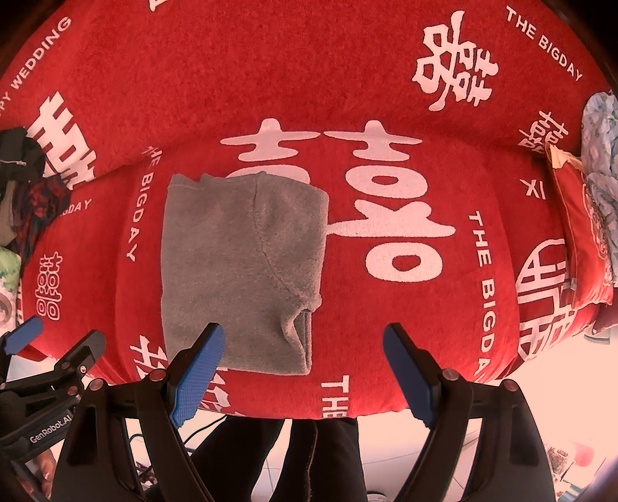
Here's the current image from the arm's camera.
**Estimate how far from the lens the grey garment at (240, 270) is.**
The camera is 32.0 cm from the grey garment at (240, 270).

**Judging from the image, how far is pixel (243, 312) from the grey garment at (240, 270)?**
5.9 cm or so.

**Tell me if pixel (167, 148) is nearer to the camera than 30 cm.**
no

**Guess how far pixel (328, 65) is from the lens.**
Approximately 29.2 cm.

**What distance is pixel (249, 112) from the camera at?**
I'd say 39.1 cm.

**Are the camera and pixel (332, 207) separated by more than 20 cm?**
yes

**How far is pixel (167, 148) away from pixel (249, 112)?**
roughly 21.4 cm

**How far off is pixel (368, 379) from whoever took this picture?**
I'd estimate 31.2 cm.

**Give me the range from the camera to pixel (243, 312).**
Estimated at 30.0 cm.

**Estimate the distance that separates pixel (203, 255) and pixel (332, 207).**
Roughly 21.2 cm.

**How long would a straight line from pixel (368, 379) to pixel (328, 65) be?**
Around 50.8 cm, point to point.

